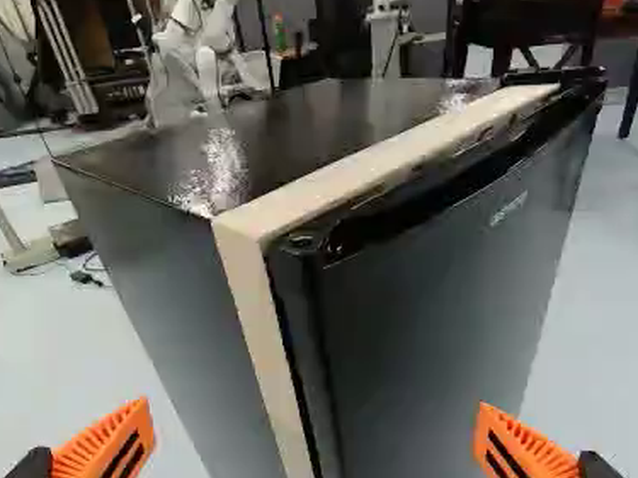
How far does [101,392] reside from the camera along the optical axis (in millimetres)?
1241

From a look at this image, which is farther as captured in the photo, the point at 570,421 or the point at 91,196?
the point at 570,421

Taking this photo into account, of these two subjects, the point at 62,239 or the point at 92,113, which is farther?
the point at 92,113

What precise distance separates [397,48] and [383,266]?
198.3 cm

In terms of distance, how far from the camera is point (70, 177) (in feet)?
1.489

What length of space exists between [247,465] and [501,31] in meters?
2.153

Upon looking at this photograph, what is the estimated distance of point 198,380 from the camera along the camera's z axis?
17.91 inches

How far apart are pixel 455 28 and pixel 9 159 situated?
486.0cm

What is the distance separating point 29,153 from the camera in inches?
191.06

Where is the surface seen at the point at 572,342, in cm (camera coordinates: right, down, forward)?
(77.5, 31.6, 119.4)

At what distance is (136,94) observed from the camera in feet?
18.074

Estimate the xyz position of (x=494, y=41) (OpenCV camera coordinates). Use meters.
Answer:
(0.816, -0.893, 2.094)

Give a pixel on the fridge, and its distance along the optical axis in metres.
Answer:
(456, 305), 0.361 metres

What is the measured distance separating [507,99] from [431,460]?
40.3 cm

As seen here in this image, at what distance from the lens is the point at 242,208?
27.6 cm

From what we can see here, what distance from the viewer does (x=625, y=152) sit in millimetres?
2626

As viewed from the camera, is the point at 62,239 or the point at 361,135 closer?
the point at 361,135

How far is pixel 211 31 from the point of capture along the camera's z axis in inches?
97.19
